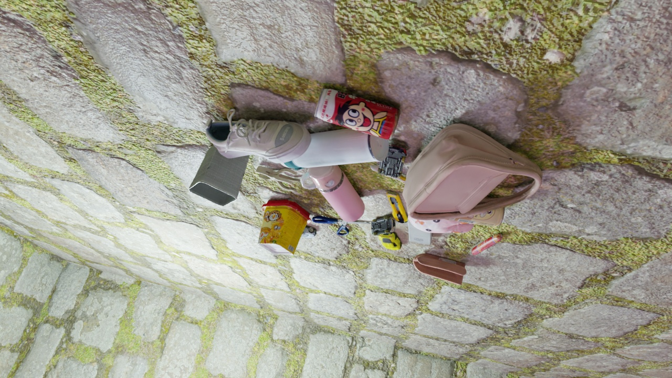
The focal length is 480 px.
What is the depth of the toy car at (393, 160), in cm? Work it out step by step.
Opposite edges: (395, 146), (390, 177)
Real span parallel to the image plane ≈ 5.8 cm
Span in the image = √((395 - 390)² + (177 - 146)²) = 31 px
Distance from the camera = focal length · real span / span in the image = 480 · 5.8 / 31 = 89.8 cm
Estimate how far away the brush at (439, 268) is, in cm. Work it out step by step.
Opposite edges: (413, 259), (465, 273)
Real span parallel to the image plane ≈ 15.2 cm
Span in the image = √((465 - 413)² + (273 - 259)²) = 54 px
Distance from the camera = focal length · real span / span in the image = 480 · 15.2 / 54 = 135.1 cm
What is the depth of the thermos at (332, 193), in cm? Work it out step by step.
Opposite edges: (307, 168), (362, 214)
Real span parallel to the image plane ≈ 15.7 cm
Span in the image = √((362 - 307)² + (214 - 168)²) = 72 px
Distance from the camera = focal length · real span / span in the image = 480 · 15.7 / 72 = 104.7 cm
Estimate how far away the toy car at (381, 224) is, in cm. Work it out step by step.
Opposite edges: (370, 224), (395, 224)
Real span parallel to the image plane ≈ 6.1 cm
Span in the image = 395 - 370 = 25 px
Distance from the camera = focal length · real span / span in the image = 480 · 6.1 / 25 = 117.1 cm
